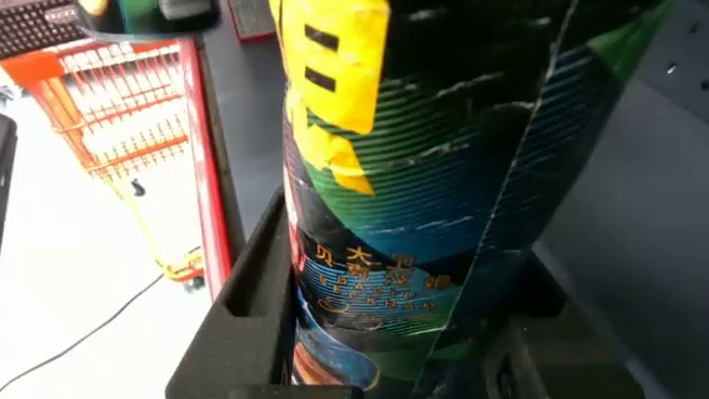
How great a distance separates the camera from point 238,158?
259mm

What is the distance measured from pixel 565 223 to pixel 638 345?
2.72 inches

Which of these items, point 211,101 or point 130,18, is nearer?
point 130,18

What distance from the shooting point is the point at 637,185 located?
0.240 metres

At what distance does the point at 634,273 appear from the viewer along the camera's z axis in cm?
20.4

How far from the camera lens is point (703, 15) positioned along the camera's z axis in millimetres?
239

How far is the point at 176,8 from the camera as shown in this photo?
0.195m

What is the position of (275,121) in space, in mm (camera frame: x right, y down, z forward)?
(-54, -54, 283)

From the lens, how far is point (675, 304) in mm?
193

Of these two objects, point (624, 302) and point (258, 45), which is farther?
point (258, 45)

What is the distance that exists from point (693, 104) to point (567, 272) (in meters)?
0.148

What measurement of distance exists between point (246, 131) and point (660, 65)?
0.276m

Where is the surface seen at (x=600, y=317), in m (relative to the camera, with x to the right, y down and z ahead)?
(0.116, 0.055, 0.191)

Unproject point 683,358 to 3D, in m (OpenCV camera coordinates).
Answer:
(0.143, 0.069, 0.177)

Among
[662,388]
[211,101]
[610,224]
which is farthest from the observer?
[211,101]

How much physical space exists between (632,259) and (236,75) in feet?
0.957

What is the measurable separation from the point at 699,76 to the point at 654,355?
0.176 metres

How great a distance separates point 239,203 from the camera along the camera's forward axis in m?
0.234

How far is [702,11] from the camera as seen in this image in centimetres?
23.9

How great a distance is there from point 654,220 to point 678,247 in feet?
0.058

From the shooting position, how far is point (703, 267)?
8.08 inches

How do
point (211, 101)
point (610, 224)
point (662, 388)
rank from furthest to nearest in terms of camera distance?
1. point (211, 101)
2. point (610, 224)
3. point (662, 388)
